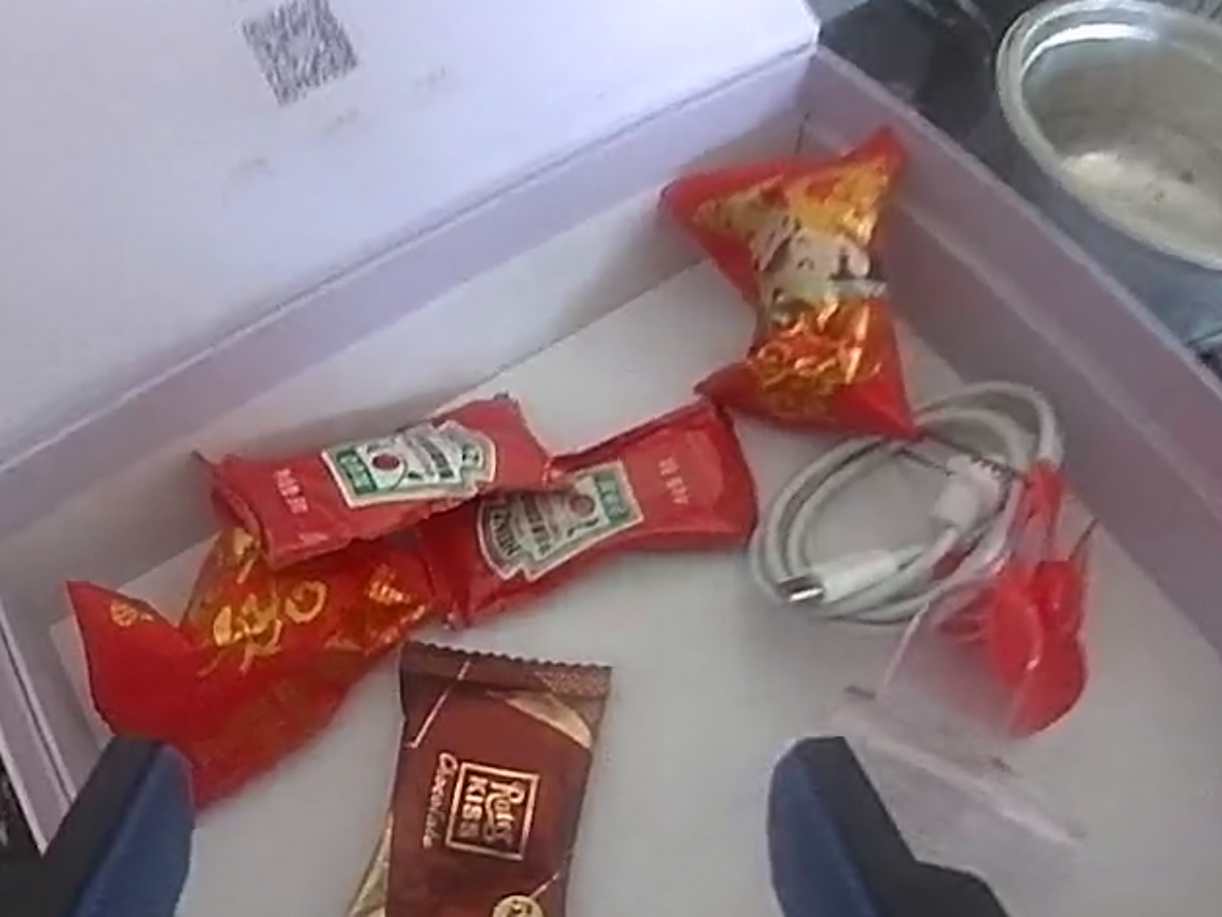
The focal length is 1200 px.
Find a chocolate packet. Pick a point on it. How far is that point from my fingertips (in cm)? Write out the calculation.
Where the fingertips would meet: pixel (482, 741), depth ≈ 13.1 cm
Chocolate packet: pixel (465, 886), depth ≈ 20.9 cm
Forward = object depth - fingertip depth = 20.9 - 13.1 = 7.8 cm
Right of the fingertips ≈ -0.3 cm
Down from the fingertips ≈ 4.9 cm
Distance = √(forward² + right² + down²) = √(7.8² + (-0.3)² + 4.9²) = 9.2 cm
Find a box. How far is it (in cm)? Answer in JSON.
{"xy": [76, 265], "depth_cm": 22.0}
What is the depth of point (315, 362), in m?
0.25
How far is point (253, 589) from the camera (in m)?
0.22
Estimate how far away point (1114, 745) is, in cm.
21.8
